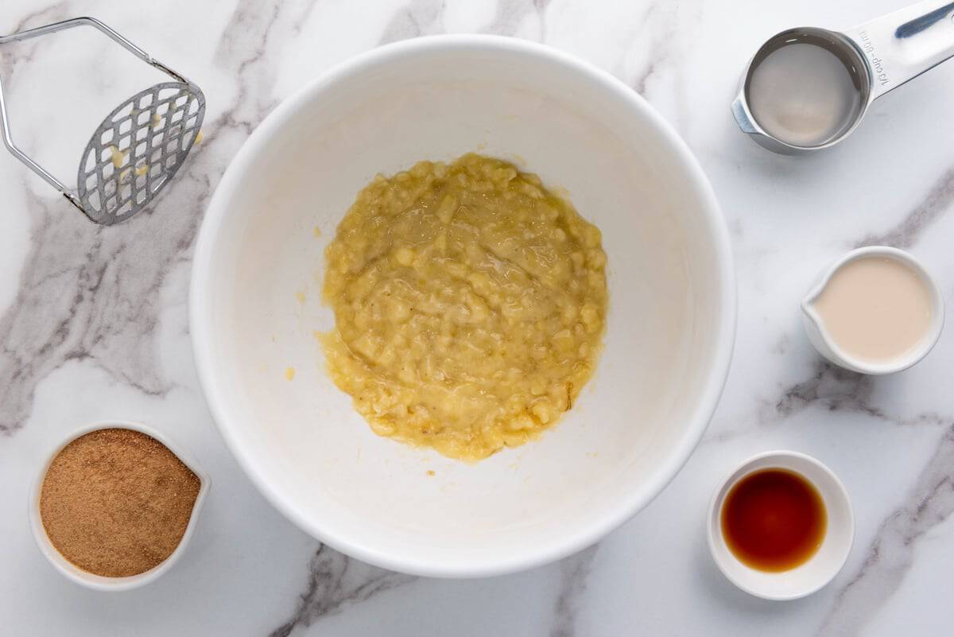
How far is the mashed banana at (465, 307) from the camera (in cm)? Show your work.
Edges: (469, 153), (467, 460)
Actual size ≈ 15.5 cm
Size in pixels = √((469 − 467)² + (460 − 153)²) = 307 px
Focal length ≈ 1390 px
Depth = focal length × actual size / size in pixels = 1390 × 15.5 / 307 = 70.2 cm
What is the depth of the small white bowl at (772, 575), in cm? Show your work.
Edges: (780, 450), (780, 601)
Actual size ≈ 7.7 cm
Size in pixels = 601 − 450 = 151 px
Depth = focal length × actual size / size in pixels = 1390 × 7.7 / 151 = 70.9 cm
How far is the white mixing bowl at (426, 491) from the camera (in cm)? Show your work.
Edges: (190, 304), (738, 308)
Actual size ≈ 26.3 cm
Size in pixels = √((738 − 190)² + (308 − 304)²) = 548 px
Depth = focal length × actual size / size in pixels = 1390 × 26.3 / 548 = 66.7 cm
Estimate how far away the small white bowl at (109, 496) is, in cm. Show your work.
Edges: (32, 499), (204, 499)
Actual size ≈ 8.7 cm
Size in pixels = 204 − 32 = 172 px
Depth = focal length × actual size / size in pixels = 1390 × 8.7 / 172 = 70.3 cm
